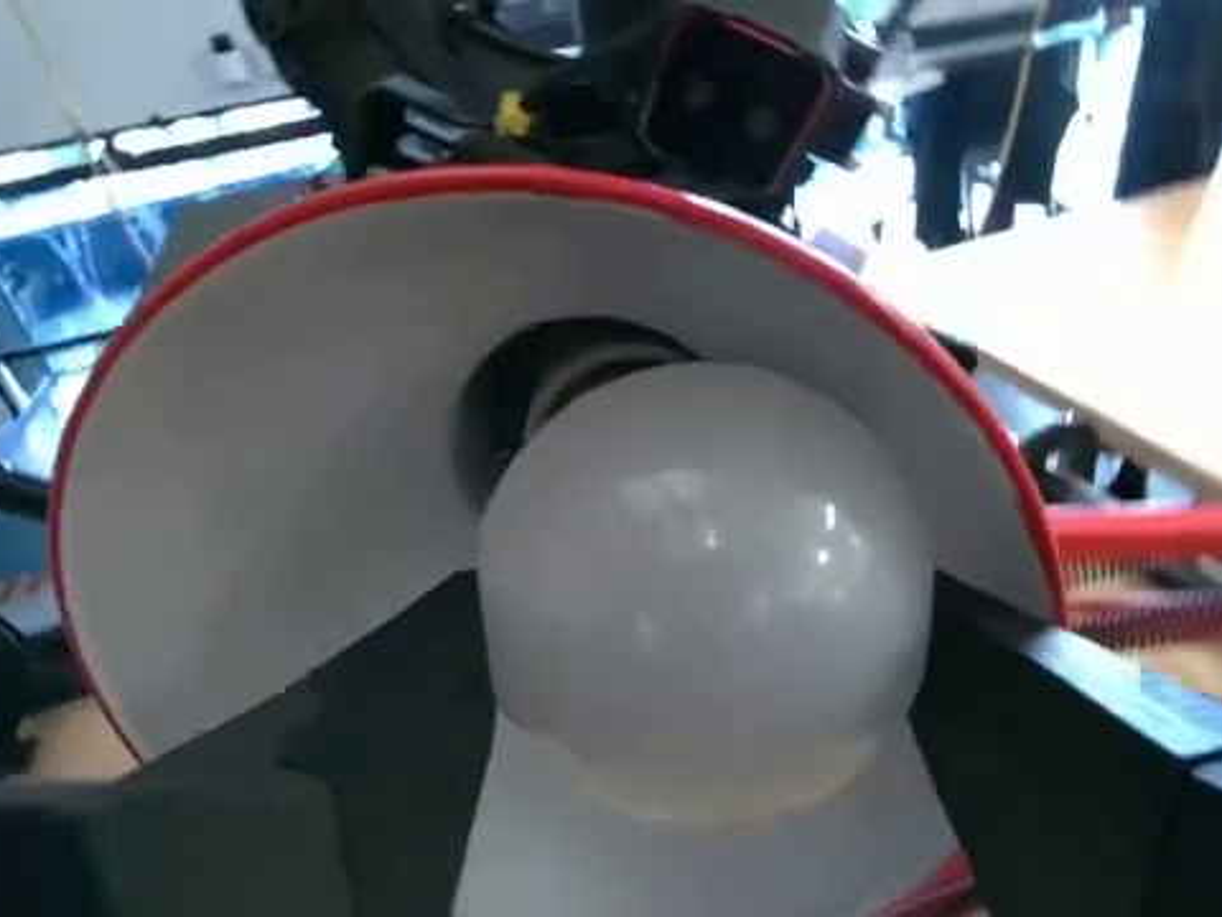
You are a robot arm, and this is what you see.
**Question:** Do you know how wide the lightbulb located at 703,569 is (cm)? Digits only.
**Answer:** 5.1

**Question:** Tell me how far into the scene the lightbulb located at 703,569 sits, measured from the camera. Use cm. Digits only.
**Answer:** 8.7

